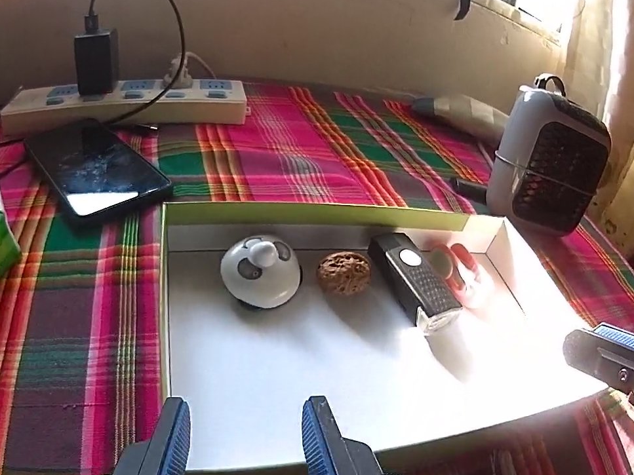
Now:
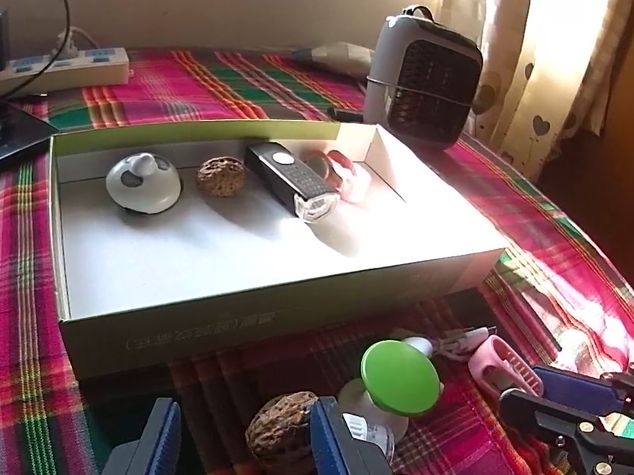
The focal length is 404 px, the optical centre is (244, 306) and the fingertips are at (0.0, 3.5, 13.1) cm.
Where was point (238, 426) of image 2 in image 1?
out of view
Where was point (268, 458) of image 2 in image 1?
out of view
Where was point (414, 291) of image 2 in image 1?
[515, 429]
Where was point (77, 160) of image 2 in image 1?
[191, 232]
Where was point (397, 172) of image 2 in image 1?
[518, 274]
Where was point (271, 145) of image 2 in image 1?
[398, 238]
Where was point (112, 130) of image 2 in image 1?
[231, 201]
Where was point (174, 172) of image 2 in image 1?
[294, 261]
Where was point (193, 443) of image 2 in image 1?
out of view
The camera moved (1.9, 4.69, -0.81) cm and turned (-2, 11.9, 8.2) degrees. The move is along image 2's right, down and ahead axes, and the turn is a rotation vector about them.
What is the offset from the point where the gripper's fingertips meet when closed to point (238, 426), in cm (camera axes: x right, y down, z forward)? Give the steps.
Same point in image 1: out of view, so can't triangulate
Estimated depth ≈ 14.8 cm
Right of the camera = (x - centre x) × depth / focal length = (238 - 244) × 14.8 / 404 = -0.2 cm
Down from the camera = (y - centre y) × depth / focal length = (426 - 306) × 14.8 / 404 = 4.4 cm
Offset = (right, down, depth) - fingertips = (-0.2, 4.4, 14.8) - (0.0, 3.5, 13.1) = (-0.2, 0.9, 1.7) cm
Would closing now pinch that exact spot? maybe
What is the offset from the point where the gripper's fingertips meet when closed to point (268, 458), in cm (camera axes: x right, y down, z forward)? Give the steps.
Same point in image 1: out of view, so can't triangulate
Estimated depth ≈ 12.4 cm
Right of the camera ≈ 0.8 cm
Down from the camera ≈ 4.9 cm
Offset = (right, down, depth) - fingertips = (0.8, 4.9, 12.4) - (0.0, 3.5, 13.1) = (0.8, 1.4, -0.7) cm
Would closing now pinch that exact spot? maybe
